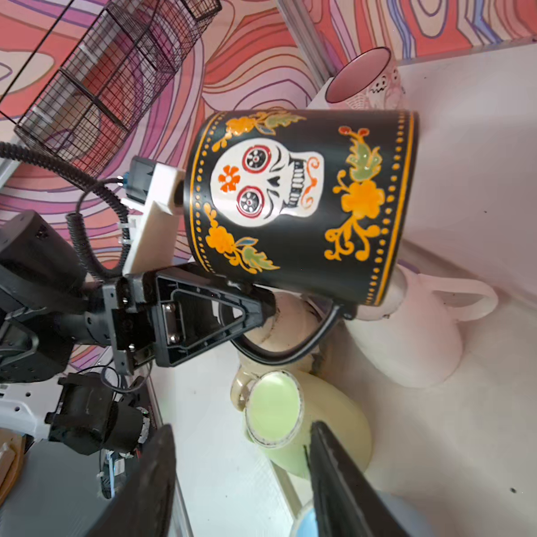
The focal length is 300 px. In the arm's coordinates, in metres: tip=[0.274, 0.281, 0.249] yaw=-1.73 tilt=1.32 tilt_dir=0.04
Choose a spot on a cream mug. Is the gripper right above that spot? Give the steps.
Cream mug: pixel (294, 399)
Going straight down, the gripper lands at: (423, 521)
Offset right in the picture: about -0.044 m
Offset up in the picture: about 0.066 m
Picture right, in the arm's axes = (cos(yaw), sin(yaw)) = (cos(-1.73), sin(-1.73)) = (-0.159, -0.987)
Picture up, in the arm's axes = (-sin(yaw), cos(yaw)) = (0.987, -0.159)
Move = offset right * picture right + offset up * picture up = -0.044 * (-0.159, -0.987) + 0.066 * (0.987, -0.159) = (0.072, 0.033) m
Goal = tip + move = (0.274, 0.281) + (0.072, 0.033) = (0.346, 0.314) m
Distance to move = sqrt(0.072^2 + 0.033^2) = 0.079 m
Lined up (within 0.02 m)? 0.079 >= 0.02, so no
